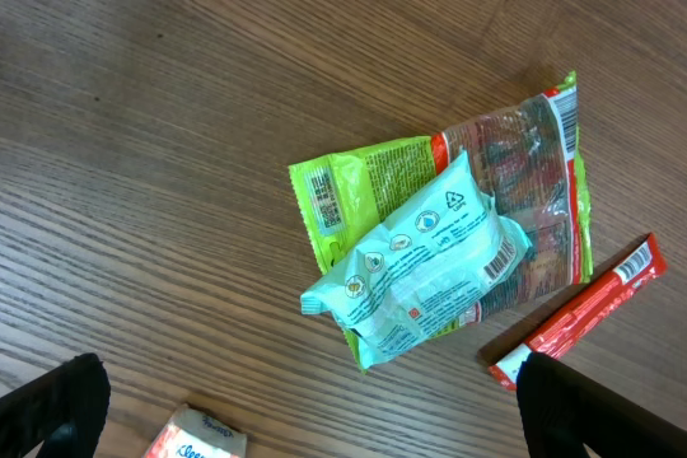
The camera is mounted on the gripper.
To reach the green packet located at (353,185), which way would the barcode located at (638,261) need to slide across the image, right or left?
Left
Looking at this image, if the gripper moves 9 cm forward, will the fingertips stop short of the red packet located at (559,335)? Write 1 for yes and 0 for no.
1
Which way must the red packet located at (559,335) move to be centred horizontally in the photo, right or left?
Left
